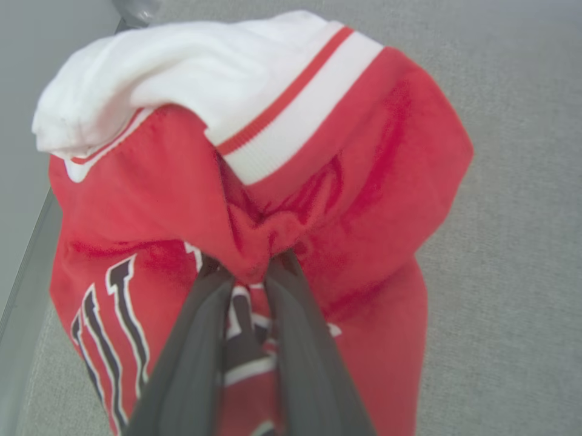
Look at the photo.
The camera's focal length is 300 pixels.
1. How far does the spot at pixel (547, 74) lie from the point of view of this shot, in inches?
8.8 in
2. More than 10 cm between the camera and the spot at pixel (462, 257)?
Yes
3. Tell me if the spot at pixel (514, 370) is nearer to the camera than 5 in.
No
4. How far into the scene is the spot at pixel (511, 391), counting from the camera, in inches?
7.3 in
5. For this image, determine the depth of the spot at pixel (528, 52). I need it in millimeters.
226 mm
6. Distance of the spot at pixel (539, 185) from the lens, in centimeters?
20.3 cm
